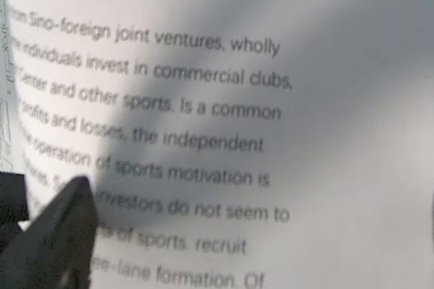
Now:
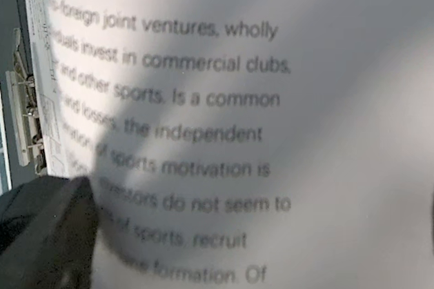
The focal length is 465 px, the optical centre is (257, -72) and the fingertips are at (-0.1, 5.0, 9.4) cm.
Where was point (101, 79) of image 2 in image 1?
[74, 86]
